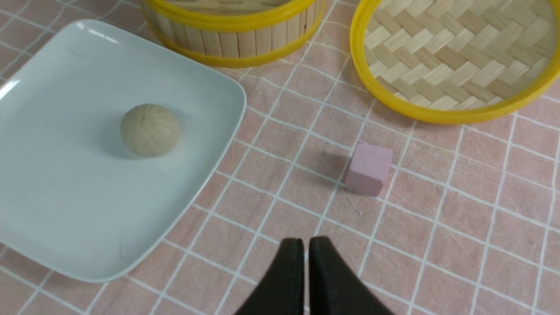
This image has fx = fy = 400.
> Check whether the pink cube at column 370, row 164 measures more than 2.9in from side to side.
No
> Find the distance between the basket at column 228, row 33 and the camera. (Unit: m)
0.406
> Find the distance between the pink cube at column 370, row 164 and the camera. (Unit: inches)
14.0
